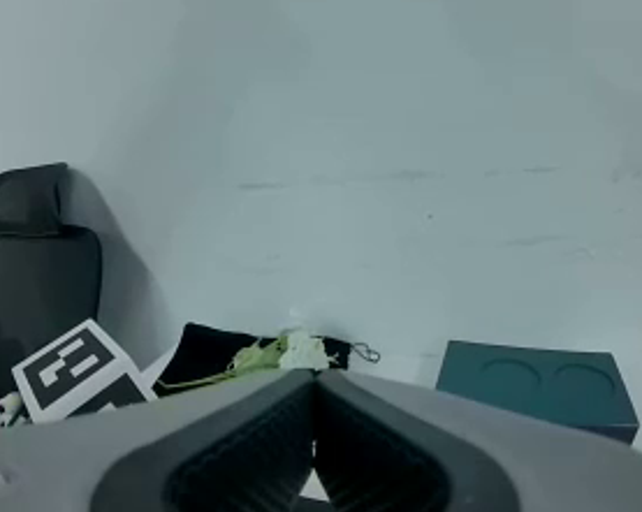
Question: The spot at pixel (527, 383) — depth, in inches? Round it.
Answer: 16 in.

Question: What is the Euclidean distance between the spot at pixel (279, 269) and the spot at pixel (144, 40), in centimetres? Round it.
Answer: 51 cm.

